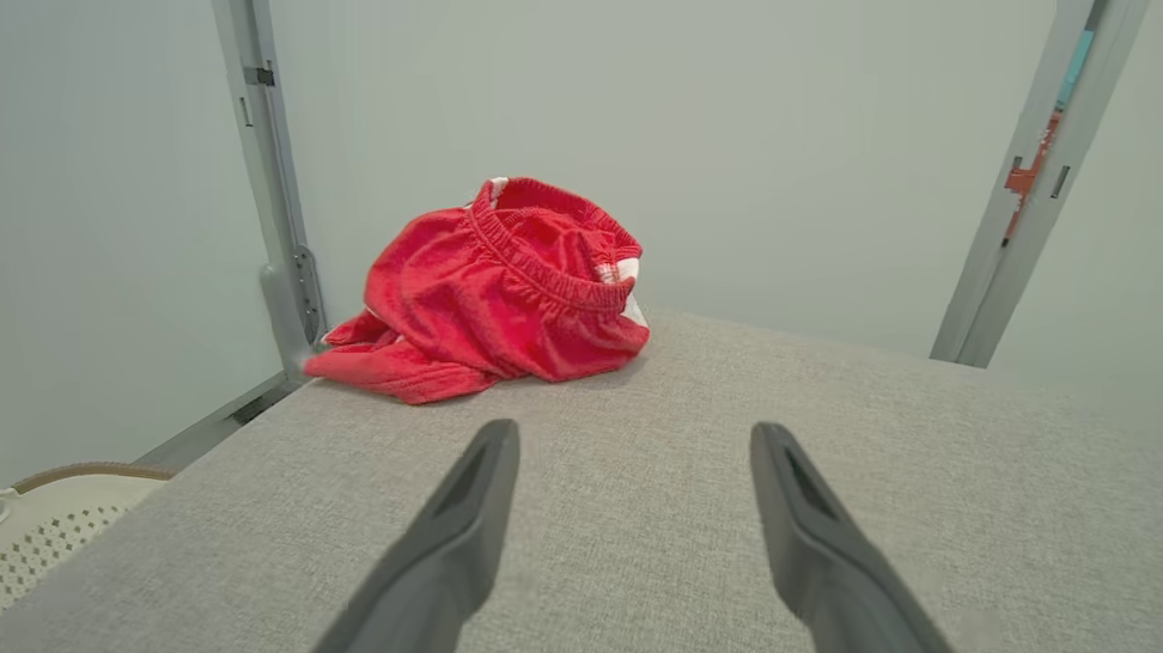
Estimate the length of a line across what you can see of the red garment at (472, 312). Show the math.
Physical span ≈ 12.6 cm
Opposite edges: (456, 208), (485, 387)
Span in the image = √((485 − 456)² + (387 − 208)²) = 181 px
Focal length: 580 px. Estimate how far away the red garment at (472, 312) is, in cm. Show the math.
Depth = focal length × physical span ÷ span in the image = 580 × 12.6 ÷ 181 = 40.4 cm
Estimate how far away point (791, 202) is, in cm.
72.5
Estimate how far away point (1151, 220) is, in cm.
63.0
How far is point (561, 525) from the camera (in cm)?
27.3
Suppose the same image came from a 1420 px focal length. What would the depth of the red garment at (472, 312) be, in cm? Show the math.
Depth = focal length × physical span ÷ span in the image = 1420 × 12.6 ÷ 181 = 98.9 cm
